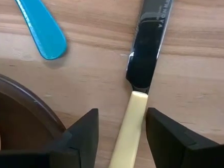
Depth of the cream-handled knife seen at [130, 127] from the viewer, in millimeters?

109 mm.

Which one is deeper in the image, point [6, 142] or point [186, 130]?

Point [6, 142].

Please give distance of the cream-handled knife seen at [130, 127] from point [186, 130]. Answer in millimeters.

42 mm.

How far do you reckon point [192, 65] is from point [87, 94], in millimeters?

67 mm.

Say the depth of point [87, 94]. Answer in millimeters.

111 mm.

